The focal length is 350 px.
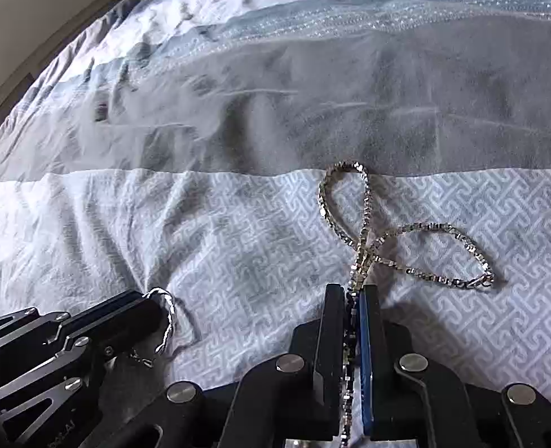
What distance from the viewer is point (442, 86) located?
0.160 meters

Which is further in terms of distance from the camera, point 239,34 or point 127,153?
point 239,34

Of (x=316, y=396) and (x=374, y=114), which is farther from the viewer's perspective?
(x=374, y=114)

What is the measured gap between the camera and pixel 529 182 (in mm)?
109

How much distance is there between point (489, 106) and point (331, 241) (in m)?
0.103

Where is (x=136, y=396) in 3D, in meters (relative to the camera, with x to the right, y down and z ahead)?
(-0.066, 0.076, 0.134)

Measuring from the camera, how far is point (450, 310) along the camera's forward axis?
0.332 ft

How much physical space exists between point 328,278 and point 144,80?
32.8 cm

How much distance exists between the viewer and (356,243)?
0.428ft

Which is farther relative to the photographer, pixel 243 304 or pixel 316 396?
pixel 243 304

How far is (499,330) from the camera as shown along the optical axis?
0.089m

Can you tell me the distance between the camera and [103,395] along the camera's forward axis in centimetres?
14.1

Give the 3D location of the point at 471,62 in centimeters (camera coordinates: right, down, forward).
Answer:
(11.0, -9.4, 16.3)

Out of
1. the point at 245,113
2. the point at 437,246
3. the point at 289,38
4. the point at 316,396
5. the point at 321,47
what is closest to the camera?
the point at 316,396

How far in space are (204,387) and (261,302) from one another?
0.042 metres

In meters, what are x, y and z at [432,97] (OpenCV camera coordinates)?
(0.079, -0.065, 0.157)

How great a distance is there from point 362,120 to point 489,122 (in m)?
0.063

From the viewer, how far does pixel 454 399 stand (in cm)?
5.8

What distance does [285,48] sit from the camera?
250 mm

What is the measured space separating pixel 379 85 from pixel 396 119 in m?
0.035

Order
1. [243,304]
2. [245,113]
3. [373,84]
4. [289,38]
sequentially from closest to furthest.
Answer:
[243,304]
[373,84]
[245,113]
[289,38]

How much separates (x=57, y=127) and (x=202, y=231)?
1.304 ft

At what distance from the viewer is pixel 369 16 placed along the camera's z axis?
24.4 centimetres
